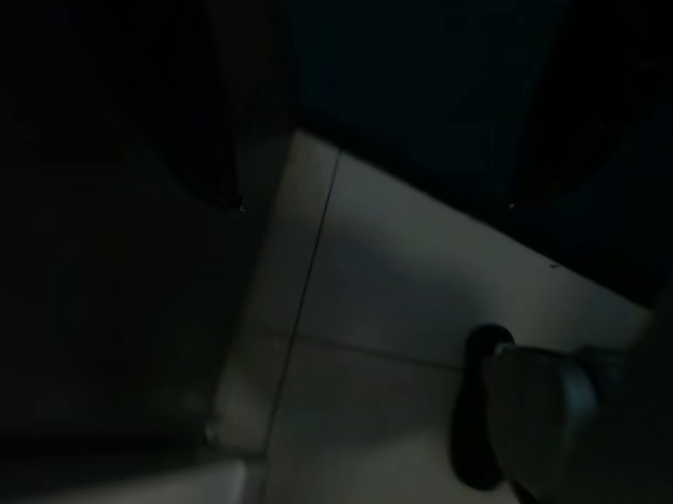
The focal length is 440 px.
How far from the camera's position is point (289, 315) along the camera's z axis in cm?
63.2

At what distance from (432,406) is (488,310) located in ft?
0.511

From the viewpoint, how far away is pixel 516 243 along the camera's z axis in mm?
642

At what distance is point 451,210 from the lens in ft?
2.207

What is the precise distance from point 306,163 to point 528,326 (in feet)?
1.305

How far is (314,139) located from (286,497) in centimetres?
50.7

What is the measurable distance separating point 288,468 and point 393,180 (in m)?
0.448

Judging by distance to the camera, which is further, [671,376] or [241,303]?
[241,303]

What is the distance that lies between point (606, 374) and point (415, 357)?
0.394 meters

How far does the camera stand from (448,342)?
0.610m

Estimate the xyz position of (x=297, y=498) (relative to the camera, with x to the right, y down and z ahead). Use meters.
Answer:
(-0.050, 0.319, 0.565)

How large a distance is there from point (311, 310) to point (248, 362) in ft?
0.390

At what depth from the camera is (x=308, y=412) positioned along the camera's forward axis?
60.3 cm

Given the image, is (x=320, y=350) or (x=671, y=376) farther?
(x=320, y=350)

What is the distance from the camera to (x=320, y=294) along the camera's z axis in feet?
2.150

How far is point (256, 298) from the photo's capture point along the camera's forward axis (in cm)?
60.1

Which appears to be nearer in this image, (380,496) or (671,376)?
(671,376)

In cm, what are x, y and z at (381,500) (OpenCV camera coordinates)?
(5.7, 31.6, 55.6)

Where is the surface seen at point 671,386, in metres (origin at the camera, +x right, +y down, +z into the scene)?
(0.093, 0.037, 0.120)

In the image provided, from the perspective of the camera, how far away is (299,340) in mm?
633

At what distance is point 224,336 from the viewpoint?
0.547 metres
